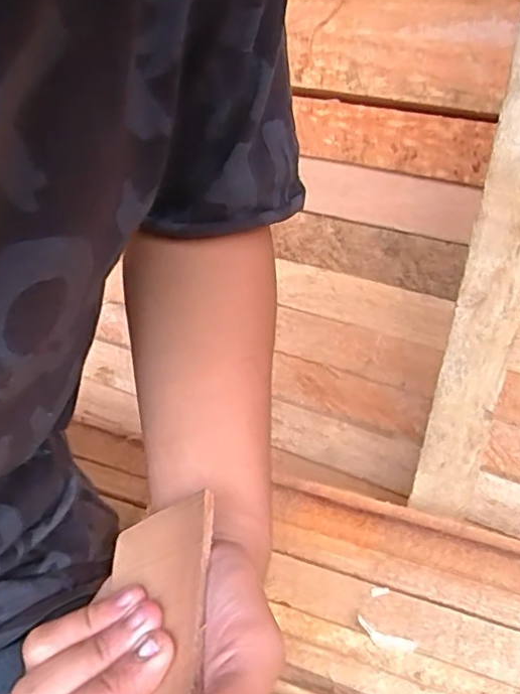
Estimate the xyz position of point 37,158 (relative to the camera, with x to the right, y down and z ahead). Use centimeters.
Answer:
(-6.9, -6.0, 19.4)

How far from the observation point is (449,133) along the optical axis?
0.52m

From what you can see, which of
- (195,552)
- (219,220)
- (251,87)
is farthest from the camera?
(219,220)

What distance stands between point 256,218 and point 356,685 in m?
0.32

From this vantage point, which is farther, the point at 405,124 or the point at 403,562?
the point at 405,124

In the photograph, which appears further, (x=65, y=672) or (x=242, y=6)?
(x=242, y=6)

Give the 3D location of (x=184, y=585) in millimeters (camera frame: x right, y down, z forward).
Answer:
(-27, 89, 227)

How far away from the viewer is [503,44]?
1.665 feet

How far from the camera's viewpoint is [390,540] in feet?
1.39

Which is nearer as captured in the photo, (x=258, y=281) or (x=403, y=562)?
(x=258, y=281)

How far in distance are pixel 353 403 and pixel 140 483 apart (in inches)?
9.85

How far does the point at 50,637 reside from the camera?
22.1 centimetres

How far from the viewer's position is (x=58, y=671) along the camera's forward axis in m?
0.21

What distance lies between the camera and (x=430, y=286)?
557mm

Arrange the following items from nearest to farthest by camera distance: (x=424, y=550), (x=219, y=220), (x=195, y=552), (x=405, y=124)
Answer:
1. (x=195, y=552)
2. (x=219, y=220)
3. (x=424, y=550)
4. (x=405, y=124)

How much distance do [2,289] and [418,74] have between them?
47.1 centimetres

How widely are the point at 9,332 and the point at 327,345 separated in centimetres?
45.1

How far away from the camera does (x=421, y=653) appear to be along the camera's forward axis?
0.38 meters

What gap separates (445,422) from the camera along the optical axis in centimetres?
46.4

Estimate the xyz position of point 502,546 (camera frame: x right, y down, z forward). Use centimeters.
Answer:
(17.5, 14.3, 40.8)

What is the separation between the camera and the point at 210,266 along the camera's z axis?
32.4 centimetres

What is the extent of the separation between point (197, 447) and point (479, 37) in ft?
1.52
